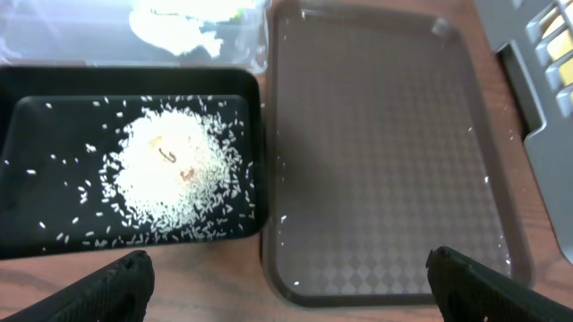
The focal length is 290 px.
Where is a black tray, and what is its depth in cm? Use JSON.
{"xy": [45, 131], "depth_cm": 30.4}
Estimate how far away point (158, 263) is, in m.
0.28
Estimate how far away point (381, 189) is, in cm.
34.0
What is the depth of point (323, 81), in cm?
38.4
